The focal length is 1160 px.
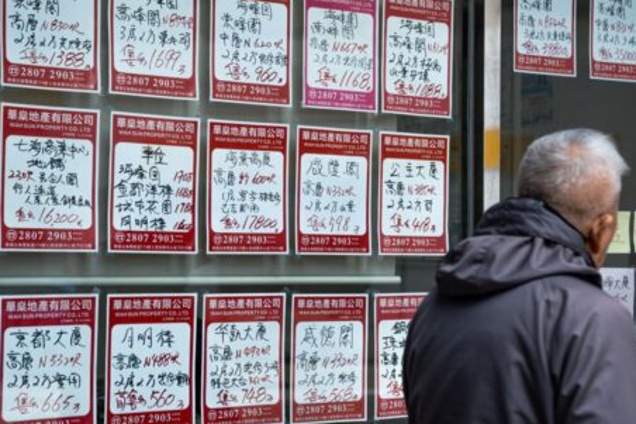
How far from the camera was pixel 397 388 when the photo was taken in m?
4.65

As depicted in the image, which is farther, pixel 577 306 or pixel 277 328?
pixel 277 328

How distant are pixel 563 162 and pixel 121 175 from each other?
169 cm

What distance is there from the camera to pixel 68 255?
4015 millimetres

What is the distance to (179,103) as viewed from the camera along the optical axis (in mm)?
4220

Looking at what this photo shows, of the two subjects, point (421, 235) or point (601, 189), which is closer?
point (601, 189)

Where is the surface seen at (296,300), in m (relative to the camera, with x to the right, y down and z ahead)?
(-0.08, 0.34, 4.42)

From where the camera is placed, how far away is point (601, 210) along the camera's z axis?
305 cm

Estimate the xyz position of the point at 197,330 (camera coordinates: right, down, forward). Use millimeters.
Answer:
(-437, 429, 4220)

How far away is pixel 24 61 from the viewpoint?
3.95 m

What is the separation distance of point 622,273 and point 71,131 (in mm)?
2582

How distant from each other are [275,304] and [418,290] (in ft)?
2.16

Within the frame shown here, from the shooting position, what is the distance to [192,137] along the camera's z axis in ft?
13.9

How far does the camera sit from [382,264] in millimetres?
4617

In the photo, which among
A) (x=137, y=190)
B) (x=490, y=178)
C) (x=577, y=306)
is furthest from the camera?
(x=490, y=178)

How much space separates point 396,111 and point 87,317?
1490 mm

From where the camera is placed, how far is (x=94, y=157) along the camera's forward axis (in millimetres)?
4048

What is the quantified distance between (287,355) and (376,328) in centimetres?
41

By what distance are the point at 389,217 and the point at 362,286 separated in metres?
0.29

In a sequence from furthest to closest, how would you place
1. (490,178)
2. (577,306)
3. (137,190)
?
1. (490,178)
2. (137,190)
3. (577,306)

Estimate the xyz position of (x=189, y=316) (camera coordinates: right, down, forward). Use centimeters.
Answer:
(-47, 38, 421)

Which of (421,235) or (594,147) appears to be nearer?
(594,147)

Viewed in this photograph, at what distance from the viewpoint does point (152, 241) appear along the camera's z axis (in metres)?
4.14
